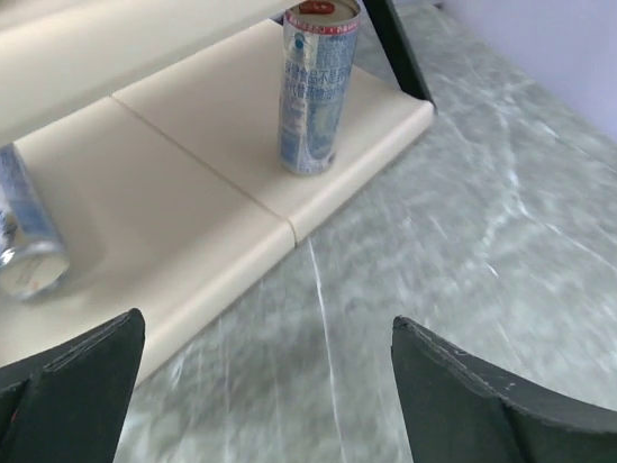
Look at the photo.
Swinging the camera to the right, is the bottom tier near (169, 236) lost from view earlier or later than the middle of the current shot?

earlier

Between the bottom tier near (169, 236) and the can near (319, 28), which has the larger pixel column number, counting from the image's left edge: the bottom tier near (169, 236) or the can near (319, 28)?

the can

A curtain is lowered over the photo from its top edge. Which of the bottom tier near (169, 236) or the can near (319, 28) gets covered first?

the can

